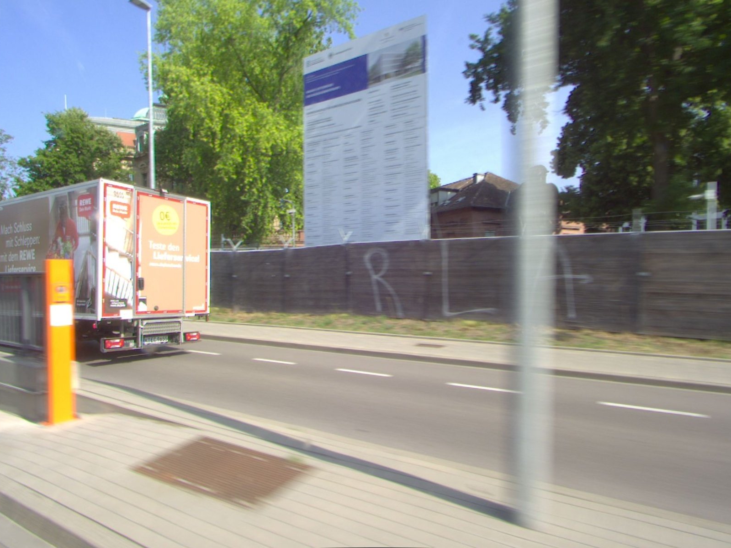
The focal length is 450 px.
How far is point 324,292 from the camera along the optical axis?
45.1ft

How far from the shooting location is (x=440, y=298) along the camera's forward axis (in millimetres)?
11671

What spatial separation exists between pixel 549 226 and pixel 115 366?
750 cm

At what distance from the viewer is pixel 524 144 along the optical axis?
235cm

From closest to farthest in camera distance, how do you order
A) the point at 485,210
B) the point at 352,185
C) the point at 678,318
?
the point at 678,318
the point at 352,185
the point at 485,210

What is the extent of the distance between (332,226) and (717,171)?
73.0 ft

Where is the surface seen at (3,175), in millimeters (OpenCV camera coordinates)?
(-36968, -9692, 46737)

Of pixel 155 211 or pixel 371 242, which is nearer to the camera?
pixel 155 211

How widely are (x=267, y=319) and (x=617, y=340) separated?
30.9 feet

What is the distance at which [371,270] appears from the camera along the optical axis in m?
12.8

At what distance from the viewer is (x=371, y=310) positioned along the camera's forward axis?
12786mm

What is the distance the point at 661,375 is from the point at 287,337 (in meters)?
7.54

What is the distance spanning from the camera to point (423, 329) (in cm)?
1090

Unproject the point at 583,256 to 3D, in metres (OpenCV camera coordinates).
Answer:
(4.82, -0.38, 9.85)

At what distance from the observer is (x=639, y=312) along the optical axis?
9.25 metres

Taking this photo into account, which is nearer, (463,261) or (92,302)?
(92,302)

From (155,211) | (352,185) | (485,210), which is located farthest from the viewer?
(485,210)

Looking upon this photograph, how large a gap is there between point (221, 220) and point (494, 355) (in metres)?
5.85

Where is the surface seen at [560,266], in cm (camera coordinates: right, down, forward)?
(438, -17, 1001)

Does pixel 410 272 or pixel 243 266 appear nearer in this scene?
pixel 410 272

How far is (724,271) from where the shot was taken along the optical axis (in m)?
8.48

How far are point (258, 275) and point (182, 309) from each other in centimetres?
707

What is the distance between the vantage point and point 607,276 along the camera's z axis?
9586 mm
